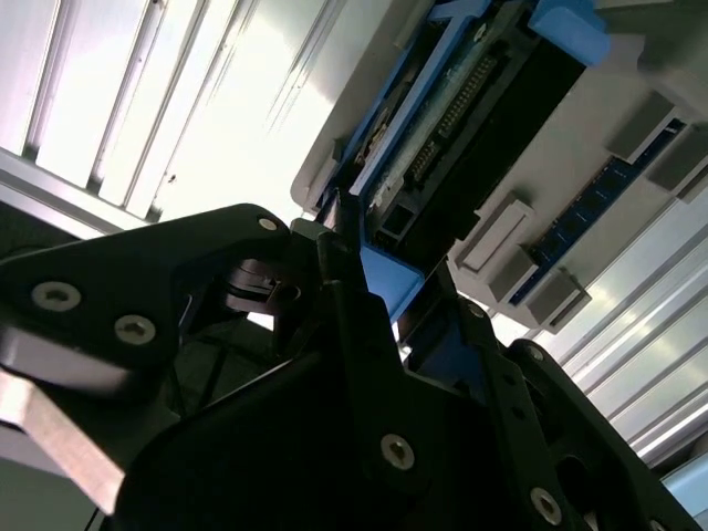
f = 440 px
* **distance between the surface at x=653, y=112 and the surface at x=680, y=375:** 230 millimeters
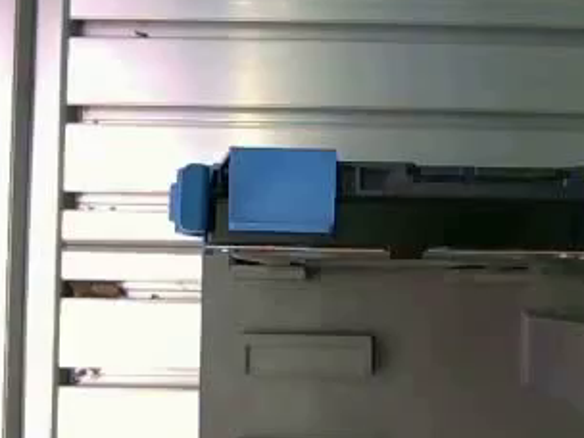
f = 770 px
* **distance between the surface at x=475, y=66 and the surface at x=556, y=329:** 131 millimeters
